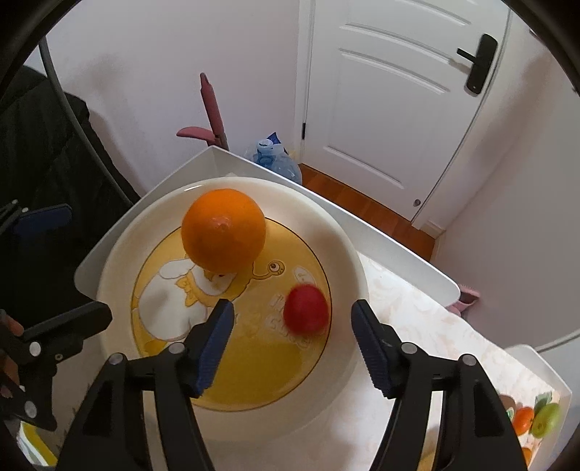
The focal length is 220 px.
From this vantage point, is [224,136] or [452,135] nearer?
[224,136]

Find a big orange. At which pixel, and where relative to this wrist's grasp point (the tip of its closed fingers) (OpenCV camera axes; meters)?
(224, 230), offset (-0.042, -0.047, 0.004)

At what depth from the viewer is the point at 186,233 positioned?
0.137m

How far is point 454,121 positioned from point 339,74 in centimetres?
52.5

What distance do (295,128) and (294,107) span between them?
135mm

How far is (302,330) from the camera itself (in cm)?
13.5

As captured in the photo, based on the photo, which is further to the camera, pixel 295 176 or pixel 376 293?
pixel 295 176

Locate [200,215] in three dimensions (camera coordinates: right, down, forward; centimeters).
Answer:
(-5.8, -2.1, 13.5)

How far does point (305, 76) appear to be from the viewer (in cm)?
82.1

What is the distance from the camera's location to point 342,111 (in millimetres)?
893

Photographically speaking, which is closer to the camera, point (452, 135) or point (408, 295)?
point (408, 295)

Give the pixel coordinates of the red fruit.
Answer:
(306, 309)

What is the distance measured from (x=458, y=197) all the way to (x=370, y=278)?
3.326ft

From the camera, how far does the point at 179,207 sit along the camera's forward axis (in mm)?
175

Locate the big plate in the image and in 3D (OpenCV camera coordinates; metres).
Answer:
(348, 250), at (0.040, 0.002, 0.151)

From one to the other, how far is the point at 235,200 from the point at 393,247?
11.8 cm

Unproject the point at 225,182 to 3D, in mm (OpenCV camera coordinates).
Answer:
(-55, -55, 176)

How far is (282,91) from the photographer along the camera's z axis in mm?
851

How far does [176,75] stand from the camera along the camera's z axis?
0.428 metres

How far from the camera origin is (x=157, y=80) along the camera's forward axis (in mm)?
390
